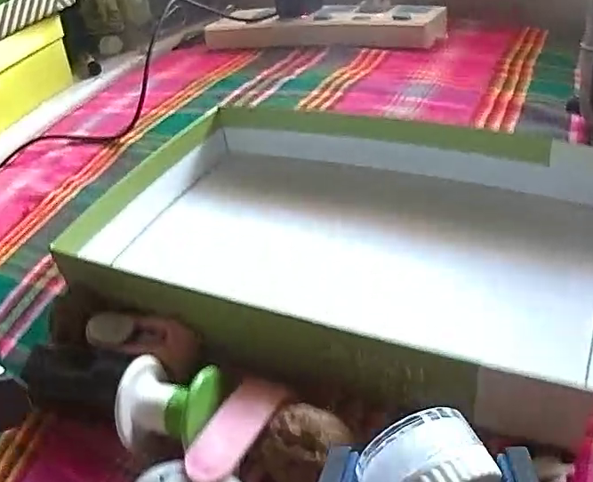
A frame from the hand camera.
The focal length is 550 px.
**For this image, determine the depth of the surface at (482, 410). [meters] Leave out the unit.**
0.158

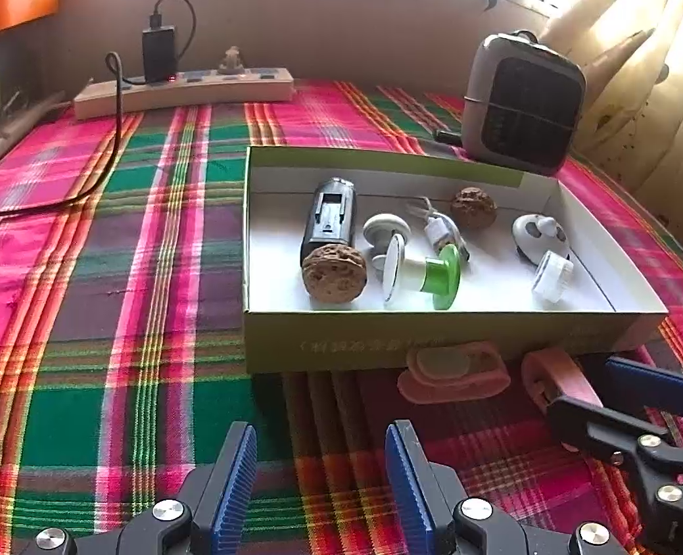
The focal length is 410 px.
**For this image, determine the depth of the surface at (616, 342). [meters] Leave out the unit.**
0.195

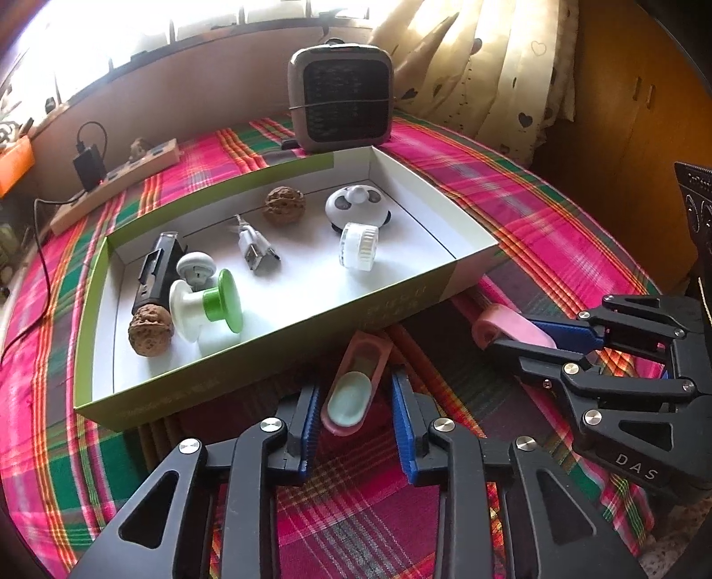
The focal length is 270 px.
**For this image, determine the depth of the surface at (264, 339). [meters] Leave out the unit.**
0.099

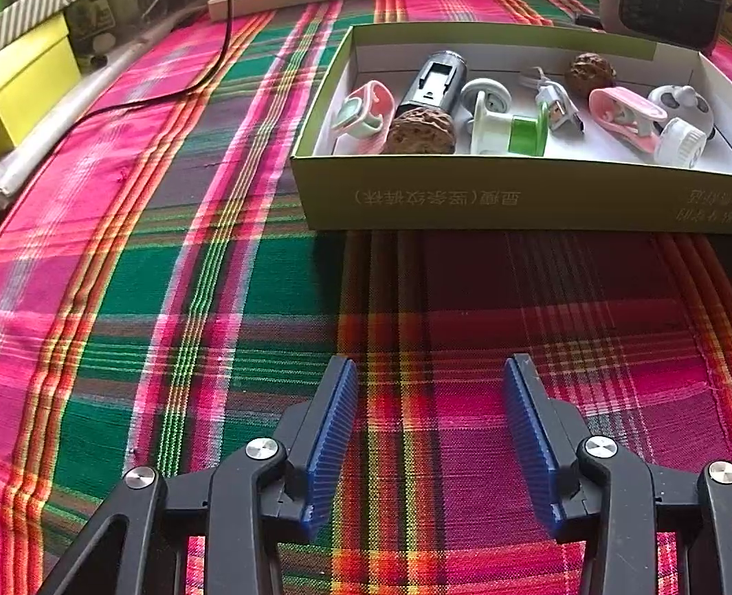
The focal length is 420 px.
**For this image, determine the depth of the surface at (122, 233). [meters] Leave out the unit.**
0.189

